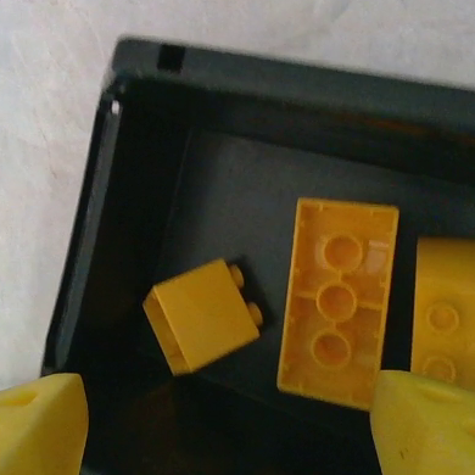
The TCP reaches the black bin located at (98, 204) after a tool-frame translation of 44 millimetres to the left, 3 millimetres up and 84 millimetres forward.
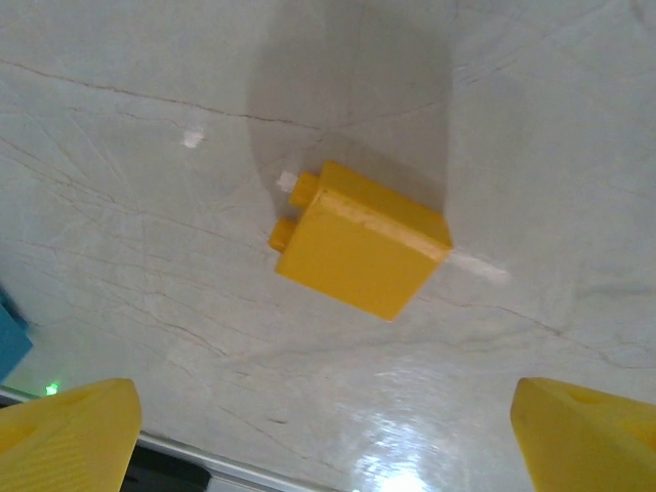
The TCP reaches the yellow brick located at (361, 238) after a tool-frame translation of 9 millimetres to the right, 29 millimetres up and 26 millimetres forward.
